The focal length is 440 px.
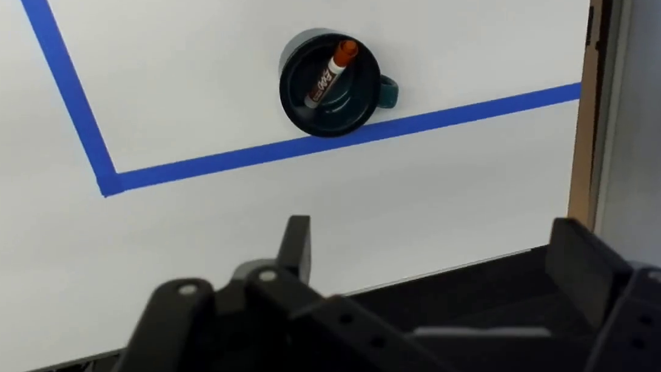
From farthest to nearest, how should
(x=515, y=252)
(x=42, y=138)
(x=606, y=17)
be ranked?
(x=606, y=17), (x=515, y=252), (x=42, y=138)

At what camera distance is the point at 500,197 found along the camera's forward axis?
651 millimetres

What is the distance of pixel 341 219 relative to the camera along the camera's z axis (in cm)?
62.2

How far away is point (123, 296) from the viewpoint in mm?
620

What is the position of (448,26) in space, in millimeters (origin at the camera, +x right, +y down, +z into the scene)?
(141, -191, 527)

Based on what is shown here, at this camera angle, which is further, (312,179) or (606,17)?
(606,17)

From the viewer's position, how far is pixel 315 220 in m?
0.62

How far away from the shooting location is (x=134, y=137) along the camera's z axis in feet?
1.73

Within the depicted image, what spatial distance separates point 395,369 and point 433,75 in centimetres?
51.8

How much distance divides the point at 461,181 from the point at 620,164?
1.23 meters

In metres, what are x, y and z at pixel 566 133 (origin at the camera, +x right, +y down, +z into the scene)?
(0.334, -0.075, 0.621)

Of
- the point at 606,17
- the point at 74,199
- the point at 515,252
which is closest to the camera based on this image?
the point at 74,199

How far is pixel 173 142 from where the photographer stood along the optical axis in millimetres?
537

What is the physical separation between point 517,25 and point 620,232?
1415mm

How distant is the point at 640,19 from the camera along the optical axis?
1310 mm

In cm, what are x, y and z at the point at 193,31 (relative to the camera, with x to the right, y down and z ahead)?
(-15.0, -16.8, 48.9)

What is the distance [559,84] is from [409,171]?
0.754ft

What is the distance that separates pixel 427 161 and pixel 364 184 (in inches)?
3.58

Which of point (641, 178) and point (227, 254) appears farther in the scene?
point (641, 178)

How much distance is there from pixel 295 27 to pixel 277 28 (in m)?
0.02

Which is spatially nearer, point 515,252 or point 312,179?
point 312,179

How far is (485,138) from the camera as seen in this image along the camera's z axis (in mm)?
602

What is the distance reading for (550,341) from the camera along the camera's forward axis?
0.09m
